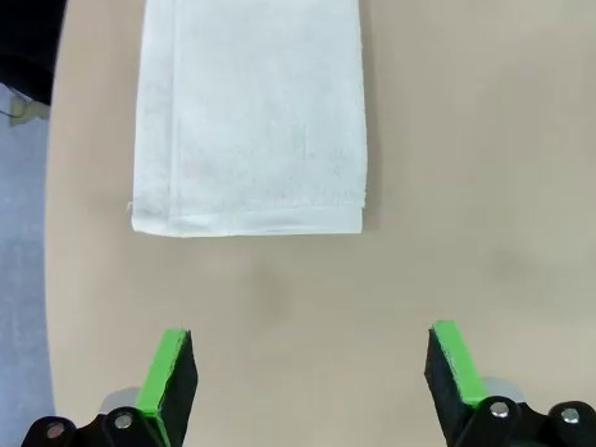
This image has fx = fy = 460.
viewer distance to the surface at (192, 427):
36.4 centimetres
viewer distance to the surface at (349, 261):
35.1 centimetres
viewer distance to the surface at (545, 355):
32.6 centimetres
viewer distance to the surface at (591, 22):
32.7 centimetres
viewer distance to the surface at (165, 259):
37.1 centimetres
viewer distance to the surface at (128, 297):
37.5 centimetres
